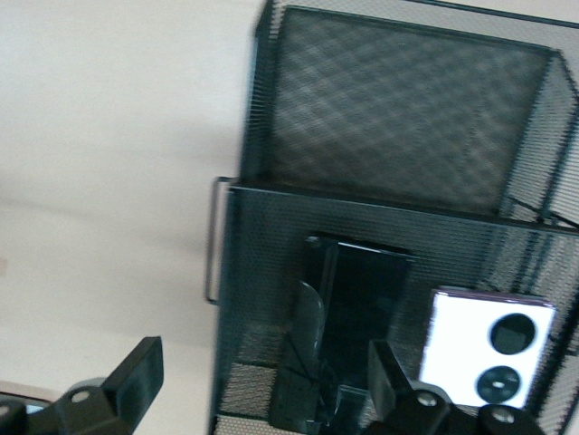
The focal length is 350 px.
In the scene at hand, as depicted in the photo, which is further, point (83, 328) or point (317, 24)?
point (83, 328)

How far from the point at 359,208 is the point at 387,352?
0.11m

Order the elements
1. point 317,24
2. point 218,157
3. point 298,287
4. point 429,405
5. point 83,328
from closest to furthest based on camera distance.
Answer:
point 429,405 → point 298,287 → point 317,24 → point 218,157 → point 83,328

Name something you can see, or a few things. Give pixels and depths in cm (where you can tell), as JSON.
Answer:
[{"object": "long black slab", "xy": [348, 336], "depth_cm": 24.3}, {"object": "black mesh basket", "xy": [398, 119]}]

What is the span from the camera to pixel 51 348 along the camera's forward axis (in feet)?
1.37

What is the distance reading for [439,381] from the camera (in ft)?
0.81

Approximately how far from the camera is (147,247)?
378 millimetres

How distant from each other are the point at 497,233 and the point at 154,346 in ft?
1.13

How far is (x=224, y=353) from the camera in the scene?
0.26 metres

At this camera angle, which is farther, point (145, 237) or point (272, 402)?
point (145, 237)

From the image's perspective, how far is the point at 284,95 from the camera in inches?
13.04

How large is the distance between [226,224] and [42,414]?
5.41 inches

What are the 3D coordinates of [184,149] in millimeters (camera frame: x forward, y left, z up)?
(348, 107, 69)

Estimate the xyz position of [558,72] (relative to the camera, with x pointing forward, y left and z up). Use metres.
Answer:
(0.312, -0.240, 0.131)

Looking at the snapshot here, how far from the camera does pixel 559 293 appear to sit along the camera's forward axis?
255mm

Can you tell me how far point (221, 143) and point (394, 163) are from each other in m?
0.17

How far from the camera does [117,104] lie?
0.34m

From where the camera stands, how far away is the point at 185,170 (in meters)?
0.35
